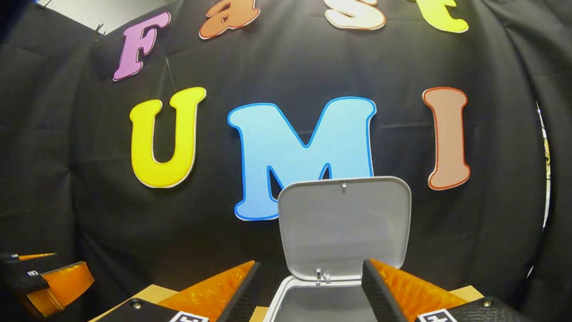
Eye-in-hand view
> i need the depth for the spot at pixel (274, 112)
approximately 51.9 centimetres
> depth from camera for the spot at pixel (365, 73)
approximately 49.9 centimetres
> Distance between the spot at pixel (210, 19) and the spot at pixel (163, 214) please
approximately 72.1 centimetres
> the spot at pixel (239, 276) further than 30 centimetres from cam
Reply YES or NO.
NO
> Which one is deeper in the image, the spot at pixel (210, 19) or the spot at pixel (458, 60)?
the spot at pixel (210, 19)
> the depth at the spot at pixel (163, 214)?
approximately 57.6 centimetres
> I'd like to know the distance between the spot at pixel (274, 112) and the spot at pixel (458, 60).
approximately 55.2 centimetres
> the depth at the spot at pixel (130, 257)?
approximately 58.9 centimetres
